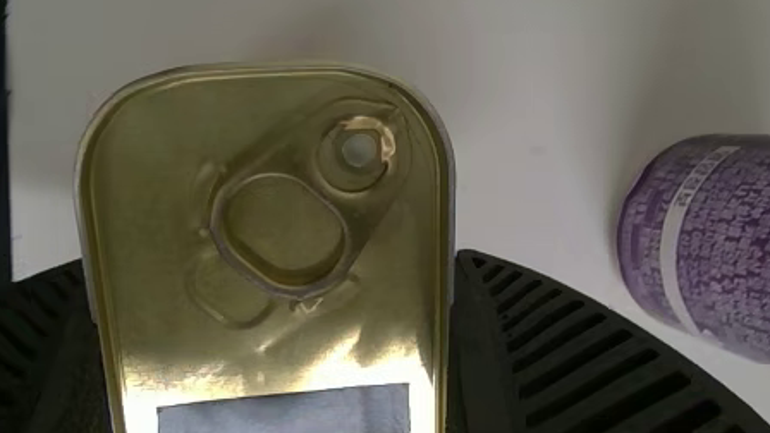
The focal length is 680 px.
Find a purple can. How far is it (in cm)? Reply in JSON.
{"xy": [751, 234], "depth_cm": 15.2}
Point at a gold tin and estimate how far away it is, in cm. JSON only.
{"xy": [267, 205], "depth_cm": 9.7}
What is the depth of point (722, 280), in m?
0.16
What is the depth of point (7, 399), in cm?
8.2
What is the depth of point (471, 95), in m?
0.17
